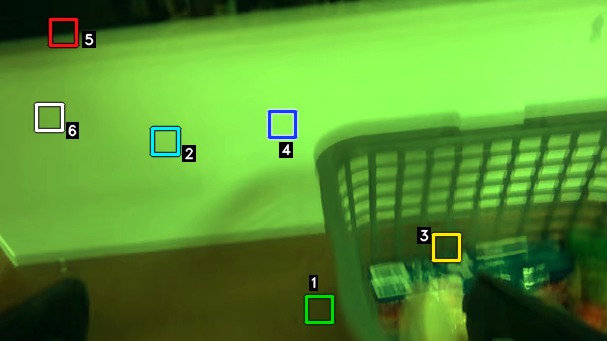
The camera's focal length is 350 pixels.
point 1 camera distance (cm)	52.8
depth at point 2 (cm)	56.6
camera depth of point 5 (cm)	50.9
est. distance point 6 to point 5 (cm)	13.3
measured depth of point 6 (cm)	52.9
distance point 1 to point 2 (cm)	36.7
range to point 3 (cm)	50.7
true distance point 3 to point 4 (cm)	31.5
